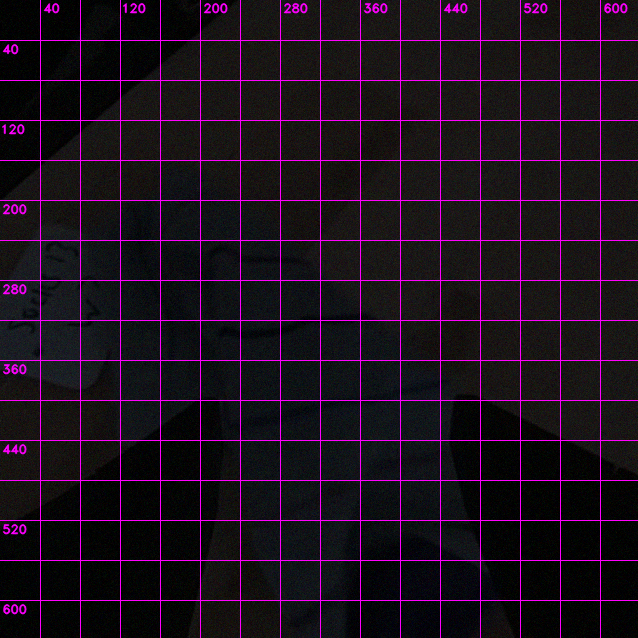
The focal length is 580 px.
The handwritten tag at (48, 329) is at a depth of 0.179 metres.
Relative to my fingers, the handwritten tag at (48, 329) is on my left.
